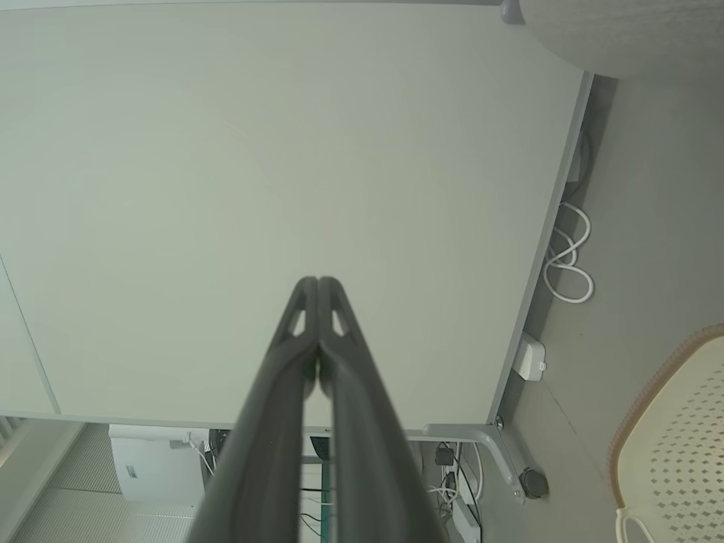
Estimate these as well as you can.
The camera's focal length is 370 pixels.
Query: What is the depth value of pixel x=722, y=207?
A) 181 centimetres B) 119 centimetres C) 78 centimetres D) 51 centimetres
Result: D
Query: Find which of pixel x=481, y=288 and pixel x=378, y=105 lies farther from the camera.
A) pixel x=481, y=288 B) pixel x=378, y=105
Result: A
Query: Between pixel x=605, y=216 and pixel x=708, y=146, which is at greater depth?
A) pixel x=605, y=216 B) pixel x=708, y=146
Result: A
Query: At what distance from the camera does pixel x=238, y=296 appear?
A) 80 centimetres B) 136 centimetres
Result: A
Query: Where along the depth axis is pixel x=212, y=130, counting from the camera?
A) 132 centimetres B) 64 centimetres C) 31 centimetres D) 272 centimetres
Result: B
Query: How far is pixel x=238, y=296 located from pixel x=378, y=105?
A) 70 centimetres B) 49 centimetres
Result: B
